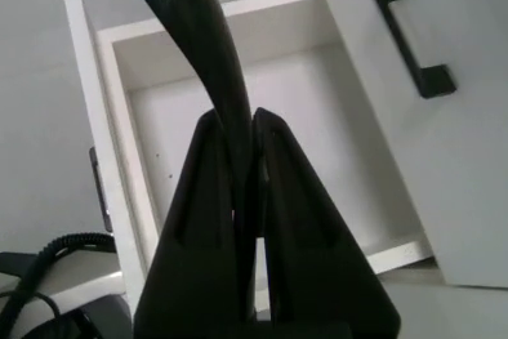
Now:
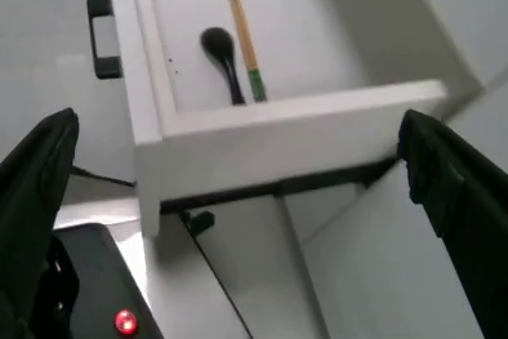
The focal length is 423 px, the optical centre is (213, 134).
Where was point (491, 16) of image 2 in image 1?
[471, 238]
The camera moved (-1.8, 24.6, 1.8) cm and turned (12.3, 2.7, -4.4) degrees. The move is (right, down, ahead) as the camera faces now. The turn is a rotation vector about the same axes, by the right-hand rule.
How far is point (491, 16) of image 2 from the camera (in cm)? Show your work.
Match in image 1: (471, 238)
Lens distortion: small
Without the rotation = (471, 238) rotated by (-12.3, -2.7, 4.4) degrees = (452, 357)
Disparity in y = 357 - 16 = 341 px
Pixels from centre = 357 - 134 = 223 px
Depth = (focal length * move down - pixels from centre * move ahead) / disparity = (423 * 24.6 - 223 * 1.8) / 341 = (10405.8 - 401.4) / 341 = 10004.4 / 341 = 29.3 cm
